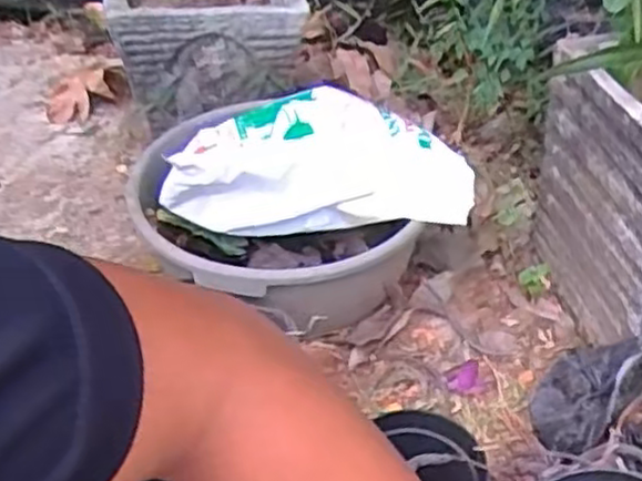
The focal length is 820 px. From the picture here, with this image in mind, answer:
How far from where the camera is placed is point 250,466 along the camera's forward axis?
0.991 ft

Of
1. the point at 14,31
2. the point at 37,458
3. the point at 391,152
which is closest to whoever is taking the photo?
the point at 37,458

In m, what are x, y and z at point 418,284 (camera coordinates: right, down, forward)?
(0.136, 0.061, 1.129)

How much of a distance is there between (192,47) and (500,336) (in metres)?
0.66

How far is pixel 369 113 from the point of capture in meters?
1.17

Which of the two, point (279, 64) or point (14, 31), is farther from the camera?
point (14, 31)

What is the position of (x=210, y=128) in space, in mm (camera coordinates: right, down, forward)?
(-157, -160, 1181)

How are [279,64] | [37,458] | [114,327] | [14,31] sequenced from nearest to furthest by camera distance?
1. [37,458]
2. [114,327]
3. [279,64]
4. [14,31]

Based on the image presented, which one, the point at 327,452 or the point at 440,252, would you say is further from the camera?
the point at 440,252

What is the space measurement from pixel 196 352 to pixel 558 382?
0.71m

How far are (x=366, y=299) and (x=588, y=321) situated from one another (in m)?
0.29

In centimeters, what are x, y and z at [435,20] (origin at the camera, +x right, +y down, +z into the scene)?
(20.1, -38.7, 144.3)

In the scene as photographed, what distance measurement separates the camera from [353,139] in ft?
3.85

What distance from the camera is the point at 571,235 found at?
1.05m

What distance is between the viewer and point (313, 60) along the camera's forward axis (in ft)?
5.89

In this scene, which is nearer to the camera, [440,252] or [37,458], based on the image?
[37,458]

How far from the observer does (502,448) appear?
0.90 meters

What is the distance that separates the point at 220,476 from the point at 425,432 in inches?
20.63

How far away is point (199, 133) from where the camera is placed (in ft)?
3.83

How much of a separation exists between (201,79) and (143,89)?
0.304 feet

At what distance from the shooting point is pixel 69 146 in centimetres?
150.6

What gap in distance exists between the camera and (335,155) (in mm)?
1043

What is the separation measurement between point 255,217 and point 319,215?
0.08 meters
